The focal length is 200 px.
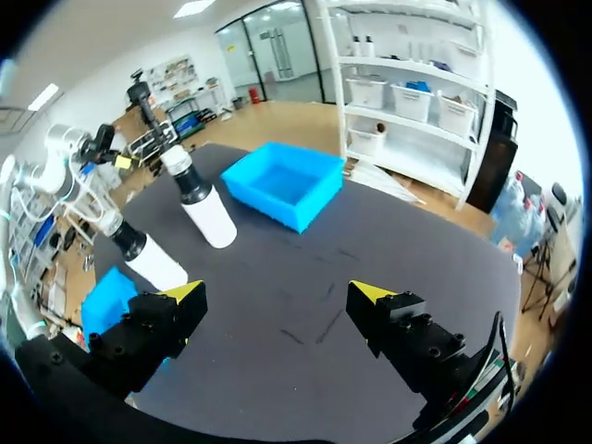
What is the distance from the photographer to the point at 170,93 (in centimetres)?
310.9

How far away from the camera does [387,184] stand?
1310 mm

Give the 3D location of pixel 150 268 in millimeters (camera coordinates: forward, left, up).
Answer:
(251, 215, -83)

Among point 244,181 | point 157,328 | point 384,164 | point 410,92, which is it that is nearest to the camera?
point 157,328

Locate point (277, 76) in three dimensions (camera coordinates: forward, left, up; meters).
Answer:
(3.311, 0.147, 2.916)

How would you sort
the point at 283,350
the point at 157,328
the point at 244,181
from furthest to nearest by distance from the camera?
the point at 244,181
the point at 283,350
the point at 157,328

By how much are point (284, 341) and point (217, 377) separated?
0.398 ft

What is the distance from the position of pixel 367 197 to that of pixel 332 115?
2.785 metres

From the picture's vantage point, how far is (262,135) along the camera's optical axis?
2540 mm

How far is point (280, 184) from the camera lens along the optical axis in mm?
472

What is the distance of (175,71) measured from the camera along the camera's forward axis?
289.9cm

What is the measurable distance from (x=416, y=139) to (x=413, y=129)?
0.326ft

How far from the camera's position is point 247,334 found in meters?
0.251

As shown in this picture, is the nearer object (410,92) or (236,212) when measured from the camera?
(236,212)

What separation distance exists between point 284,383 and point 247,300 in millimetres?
147

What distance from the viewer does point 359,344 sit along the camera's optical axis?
213 millimetres

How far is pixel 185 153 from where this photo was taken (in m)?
0.258

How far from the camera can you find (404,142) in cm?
149.2

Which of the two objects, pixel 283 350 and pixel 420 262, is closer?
pixel 283 350

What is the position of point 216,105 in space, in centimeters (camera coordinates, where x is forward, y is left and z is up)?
(396.0, 163.5, 265.8)

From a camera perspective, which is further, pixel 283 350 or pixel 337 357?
pixel 283 350

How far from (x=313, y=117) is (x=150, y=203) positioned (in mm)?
2710

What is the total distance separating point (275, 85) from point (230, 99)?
140.3 centimetres
